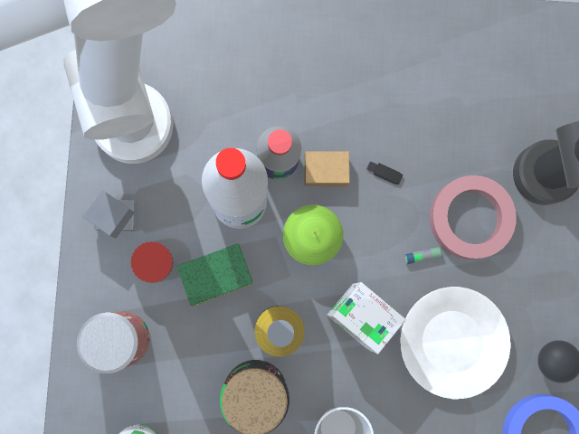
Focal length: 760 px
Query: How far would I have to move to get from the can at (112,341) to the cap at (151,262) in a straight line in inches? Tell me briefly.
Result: Roughly 5.6 inches in a straight line.
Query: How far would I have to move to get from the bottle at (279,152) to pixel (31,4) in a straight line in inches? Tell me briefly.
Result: Roughly 16.1 inches in a straight line.
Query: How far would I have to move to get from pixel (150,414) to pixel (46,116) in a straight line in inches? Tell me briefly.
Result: Roughly 43.7 inches in a straight line.
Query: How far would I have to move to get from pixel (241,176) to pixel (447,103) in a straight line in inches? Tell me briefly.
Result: Roughly 16.8 inches in a straight line.
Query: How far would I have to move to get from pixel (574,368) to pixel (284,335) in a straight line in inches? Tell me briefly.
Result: Roughly 16.2 inches in a straight line.
